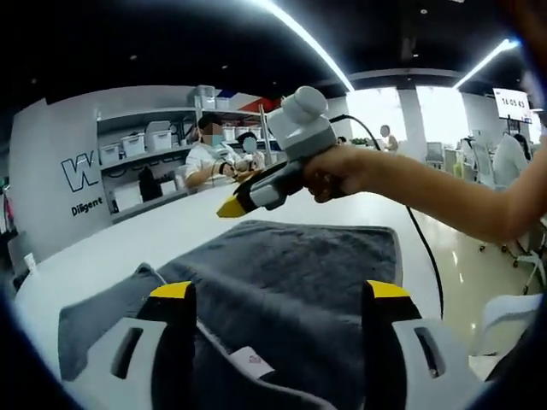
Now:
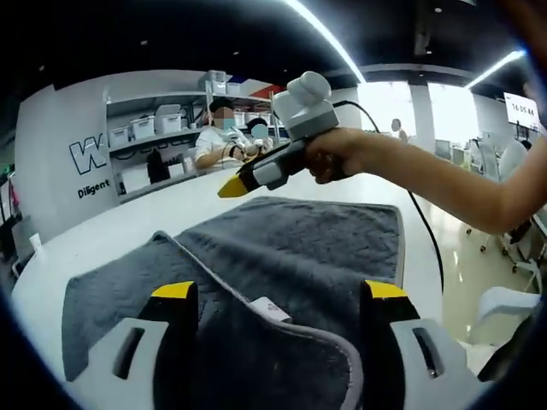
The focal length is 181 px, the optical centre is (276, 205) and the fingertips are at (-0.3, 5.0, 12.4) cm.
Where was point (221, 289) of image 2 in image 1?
[202, 335]
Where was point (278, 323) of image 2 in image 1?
[255, 380]
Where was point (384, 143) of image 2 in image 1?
[382, 160]
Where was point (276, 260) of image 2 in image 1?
[260, 301]
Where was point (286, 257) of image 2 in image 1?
[270, 297]
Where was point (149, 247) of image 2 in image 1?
[135, 279]
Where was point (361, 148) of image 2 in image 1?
[360, 166]
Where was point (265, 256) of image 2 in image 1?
[248, 295]
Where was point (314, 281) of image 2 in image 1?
[301, 327]
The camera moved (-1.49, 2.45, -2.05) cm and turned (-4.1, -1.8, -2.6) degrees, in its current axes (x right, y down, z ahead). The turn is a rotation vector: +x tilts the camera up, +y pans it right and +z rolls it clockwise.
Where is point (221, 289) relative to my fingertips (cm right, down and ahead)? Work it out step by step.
Match in image 1: (202, 335)
Lens distortion: too large to triangulate
Depth ≈ 15.2 cm
Right of the camera ≈ -5.2 cm
Down from the camera ≈ 7.9 cm
From the fingertips = (right, down, depth) - fingertips = (-5.2, 7.9, 15.2) - (-0.3, 5.0, 12.4) = (-4.9, 2.9, 2.8) cm
Between the fingers? no
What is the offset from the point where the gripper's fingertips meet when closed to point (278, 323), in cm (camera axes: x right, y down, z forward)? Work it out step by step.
Match in image 1: (255, 380)
Lens distortion: too large to triangulate
Depth ≈ 10.5 cm
Right of the camera ≈ 0.1 cm
Down from the camera ≈ 8.1 cm
From the fingertips = (right, down, depth) - fingertips = (0.1, 8.1, 10.5) - (-0.3, 5.0, 12.4) = (0.4, 3.1, -1.9) cm
Between the fingers? no
